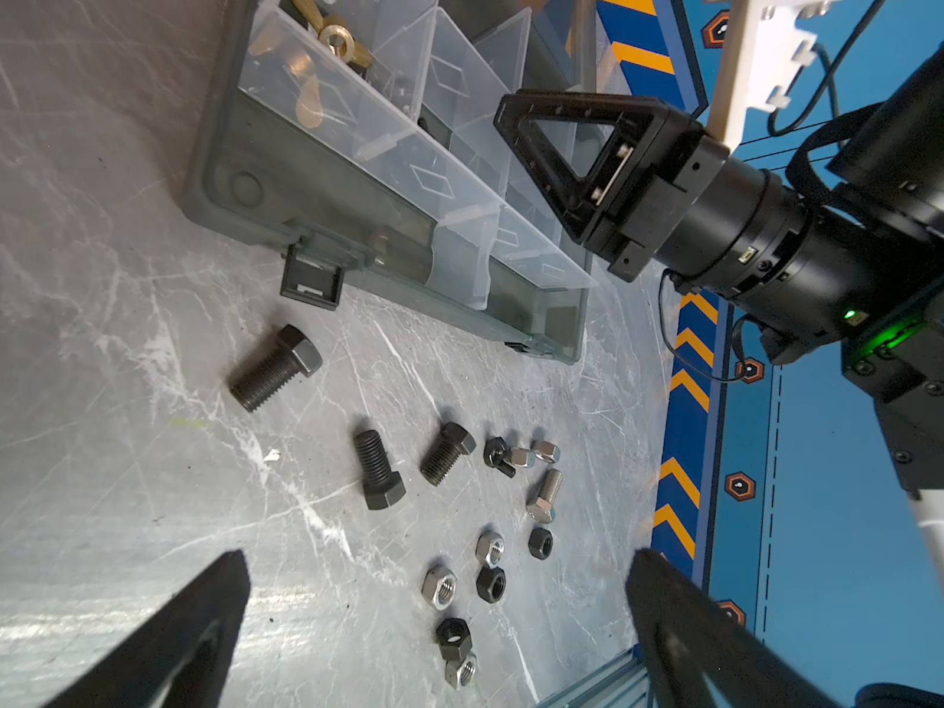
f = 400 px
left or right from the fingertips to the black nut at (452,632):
right
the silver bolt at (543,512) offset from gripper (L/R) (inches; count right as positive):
+4.0
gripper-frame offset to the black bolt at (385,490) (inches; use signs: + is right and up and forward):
[-1.2, -3.4, +4.3]
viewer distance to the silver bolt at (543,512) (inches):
14.8
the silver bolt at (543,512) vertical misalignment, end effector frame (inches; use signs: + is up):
-8.3
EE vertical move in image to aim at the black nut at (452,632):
down
